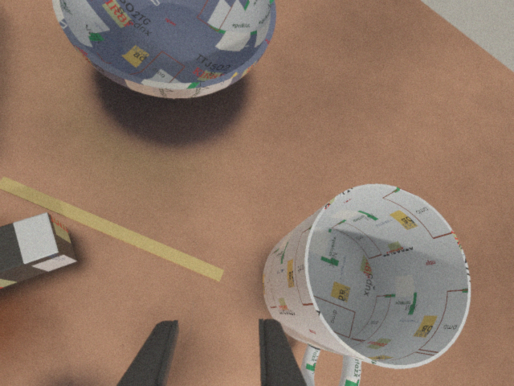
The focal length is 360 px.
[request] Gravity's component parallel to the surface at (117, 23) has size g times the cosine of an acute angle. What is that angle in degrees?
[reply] 53
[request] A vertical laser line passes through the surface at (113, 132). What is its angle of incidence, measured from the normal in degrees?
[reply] 0
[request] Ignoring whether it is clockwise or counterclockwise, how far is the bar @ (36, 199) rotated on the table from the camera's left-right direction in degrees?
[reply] 21
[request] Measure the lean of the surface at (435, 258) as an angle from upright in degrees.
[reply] 0
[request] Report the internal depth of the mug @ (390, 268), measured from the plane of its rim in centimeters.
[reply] 10.2
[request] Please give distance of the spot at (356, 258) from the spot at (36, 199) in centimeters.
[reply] 25.9
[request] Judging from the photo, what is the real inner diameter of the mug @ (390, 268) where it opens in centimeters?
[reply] 9.6
